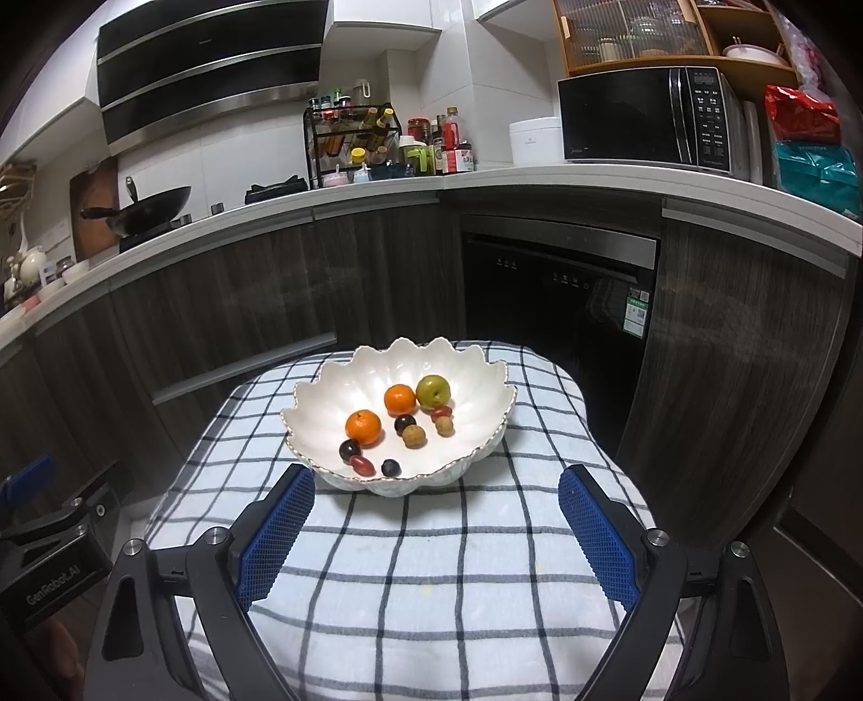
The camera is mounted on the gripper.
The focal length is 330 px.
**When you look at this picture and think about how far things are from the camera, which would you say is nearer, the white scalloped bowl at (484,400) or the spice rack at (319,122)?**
the white scalloped bowl

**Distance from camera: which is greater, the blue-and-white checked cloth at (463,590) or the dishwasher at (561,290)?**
the dishwasher

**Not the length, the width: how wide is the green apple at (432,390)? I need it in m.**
~0.045 m

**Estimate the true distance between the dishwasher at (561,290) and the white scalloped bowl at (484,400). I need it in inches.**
~14.0 in

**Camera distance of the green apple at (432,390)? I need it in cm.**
~43.1 cm

